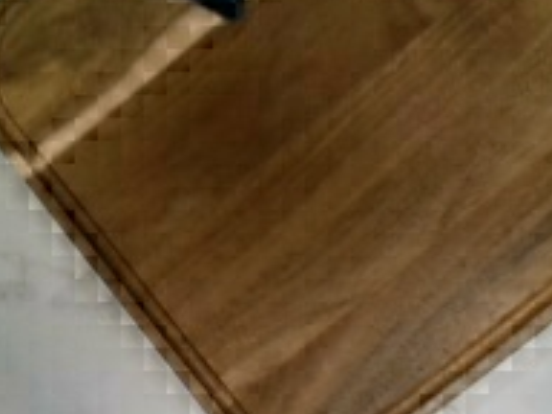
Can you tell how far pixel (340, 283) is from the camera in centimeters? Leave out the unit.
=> 43.8
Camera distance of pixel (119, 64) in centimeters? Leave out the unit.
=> 47.0
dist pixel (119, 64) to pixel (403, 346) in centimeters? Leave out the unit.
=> 20.7
